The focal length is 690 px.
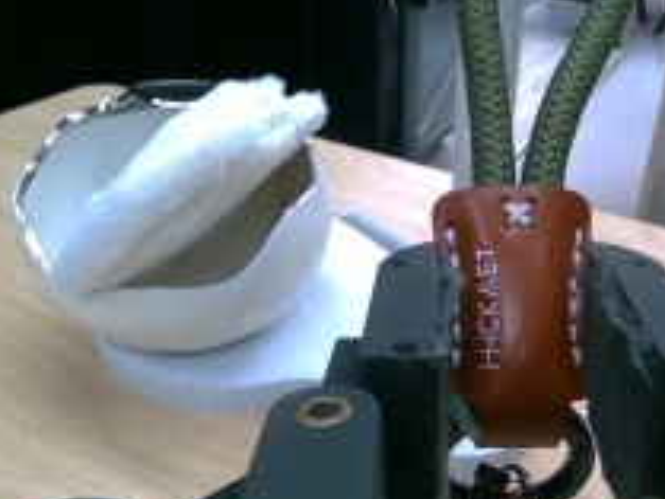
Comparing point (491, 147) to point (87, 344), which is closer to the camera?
point (491, 147)

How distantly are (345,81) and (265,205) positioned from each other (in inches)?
49.44

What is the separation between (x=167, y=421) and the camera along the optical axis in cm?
32.6

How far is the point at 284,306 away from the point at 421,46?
1409 mm

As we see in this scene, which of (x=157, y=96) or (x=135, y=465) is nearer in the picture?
(x=135, y=465)

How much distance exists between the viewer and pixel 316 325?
357mm

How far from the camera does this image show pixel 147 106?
35.4cm

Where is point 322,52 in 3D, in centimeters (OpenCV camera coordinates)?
(-1.4, -41.6, 149.6)

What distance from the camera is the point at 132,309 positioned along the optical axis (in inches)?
11.70

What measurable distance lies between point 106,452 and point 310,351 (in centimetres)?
9.6

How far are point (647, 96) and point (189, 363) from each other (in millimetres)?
2541

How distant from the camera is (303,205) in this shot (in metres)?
0.306

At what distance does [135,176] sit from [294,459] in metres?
0.206

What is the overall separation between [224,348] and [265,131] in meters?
0.117

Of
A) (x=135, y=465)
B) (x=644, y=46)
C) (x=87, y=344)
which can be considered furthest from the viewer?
(x=644, y=46)

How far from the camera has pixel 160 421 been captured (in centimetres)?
32.6

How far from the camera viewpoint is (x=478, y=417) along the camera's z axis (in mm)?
90

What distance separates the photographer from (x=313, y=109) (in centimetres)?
30.5

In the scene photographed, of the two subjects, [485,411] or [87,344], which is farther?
[87,344]

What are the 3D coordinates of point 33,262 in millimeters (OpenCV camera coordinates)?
(-119, 5, 308)

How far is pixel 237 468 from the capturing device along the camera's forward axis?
11.83 inches

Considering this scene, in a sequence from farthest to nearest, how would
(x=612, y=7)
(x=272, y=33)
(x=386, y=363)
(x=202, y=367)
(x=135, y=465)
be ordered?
(x=272, y=33), (x=202, y=367), (x=135, y=465), (x=612, y=7), (x=386, y=363)

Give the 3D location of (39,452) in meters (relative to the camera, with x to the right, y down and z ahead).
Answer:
(-0.121, 0.086, 0.316)
